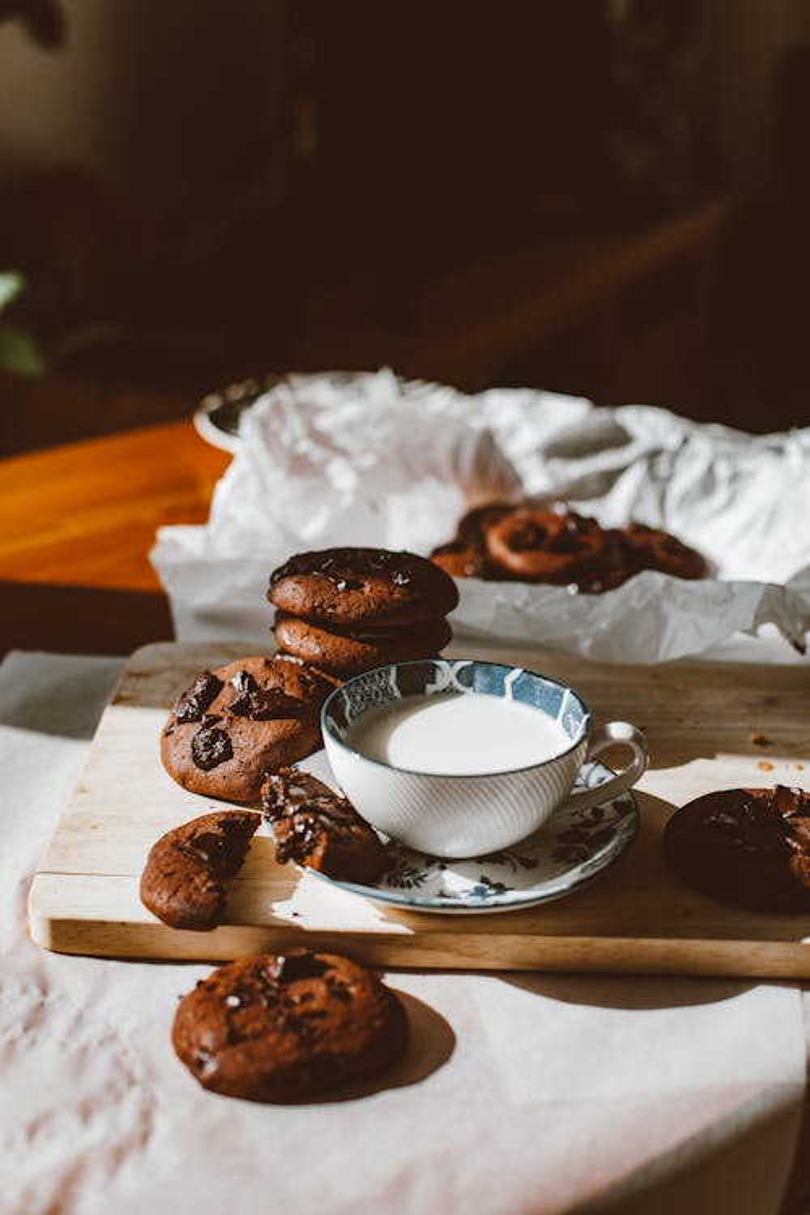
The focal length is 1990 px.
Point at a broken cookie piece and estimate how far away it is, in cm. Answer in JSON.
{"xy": [321, 828], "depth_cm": 75.8}
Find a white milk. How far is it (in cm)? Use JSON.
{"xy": [457, 734], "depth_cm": 79.2}
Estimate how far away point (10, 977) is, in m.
0.739
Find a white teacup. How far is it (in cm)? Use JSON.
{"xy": [470, 784], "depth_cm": 73.6}
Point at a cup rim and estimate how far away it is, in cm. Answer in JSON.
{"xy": [454, 776], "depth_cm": 73.4}
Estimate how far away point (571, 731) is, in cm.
78.7
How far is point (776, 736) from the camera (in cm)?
92.0
